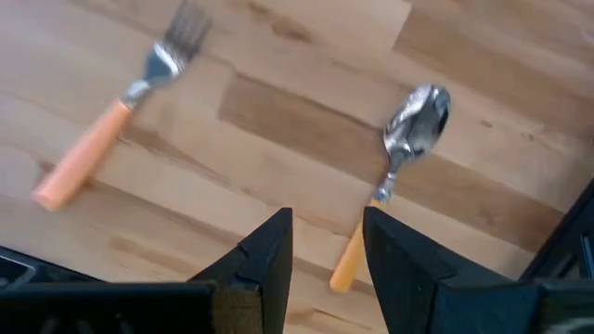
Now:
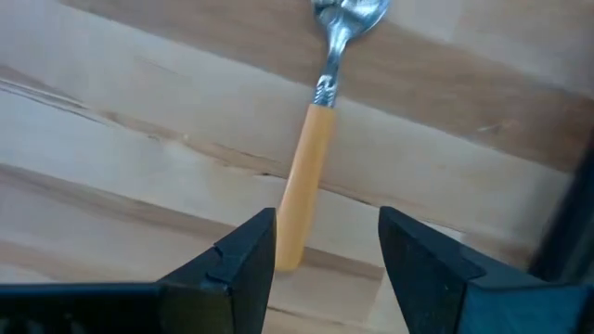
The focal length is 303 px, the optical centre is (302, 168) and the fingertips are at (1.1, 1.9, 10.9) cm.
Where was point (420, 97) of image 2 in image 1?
[443, 197]
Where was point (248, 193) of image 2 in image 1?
[326, 244]
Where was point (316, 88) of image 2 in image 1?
[378, 187]
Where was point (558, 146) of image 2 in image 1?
[528, 235]
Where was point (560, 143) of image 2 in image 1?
[530, 233]
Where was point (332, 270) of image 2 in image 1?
[369, 294]
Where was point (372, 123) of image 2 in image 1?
[408, 210]
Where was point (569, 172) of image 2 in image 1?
[533, 251]
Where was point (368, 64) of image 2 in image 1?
[414, 175]
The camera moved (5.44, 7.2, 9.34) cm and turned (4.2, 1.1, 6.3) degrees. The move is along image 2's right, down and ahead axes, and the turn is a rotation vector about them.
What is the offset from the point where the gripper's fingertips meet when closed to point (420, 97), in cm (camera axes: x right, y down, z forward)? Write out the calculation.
Same point in image 1: (443, 197)
Lens distortion: small
With the camera's turn undone = (443, 197) rotated by (-4.2, -1.1, -6.3) degrees = (441, 204)
Disparity in y = 204 - 97 = 107 px
Pixels from centre = 204 - 168 = 36 px
Depth = (focal length · move down - pixels from centre · move ahead) / disparity = (303 · 7.2 - 36 · 9.34) / 107 = (2181.6 - 336.24) / 107 = 1845.36 / 107 = 17.2 cm
Right of the camera = (x - centre x) · depth / focal length = (420 - 302) · 17.2 / 303 = 6.7 cm
Down from the camera = (y - centre y) · depth / focal length = (97 - 168) · 17.2 / 303 = -4.0 cm
From the fingertips = (right, down, depth) - fingertips = (6.7, -4.0, 17.2) - (1.1, 1.9, 10.9) = (5.6, -5.9, 6.3) cm
Between the fingers? no
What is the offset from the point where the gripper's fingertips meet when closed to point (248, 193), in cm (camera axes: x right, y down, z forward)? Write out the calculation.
Same point in image 1: (326, 244)
Lens distortion: small
With the camera's turn undone = (326, 244) rotated by (-4.2, -1.1, -6.3) degrees = (330, 265)
Disparity in x = 330 - 248 = 82 px
Pixels from centre = 330 - 302 = 28 px
Depth = (focal length · move right - pixels from centre · move ahead) / disparity = (303 · 5.44 - 28 · 9.34) / 82 = (1648.32 - 261.52) / 82 = 1386.8 / 82 = 16.9 cm
Right of the camera = (x - centre x) · depth / focal length = (248 - 302) · 16.9 / 303 = -3.0 cm
Down from the camera = (y - centre y) · depth / focal length = (193 - 168) · 16.9 / 303 = 1.4 cm
From the fingertips = (right, down, depth) - fingertips = (-3.0, 1.4, 16.9) - (1.1, 1.9, 10.9) = (-4.1, -0.5, 6.0) cm
Between the fingers? no
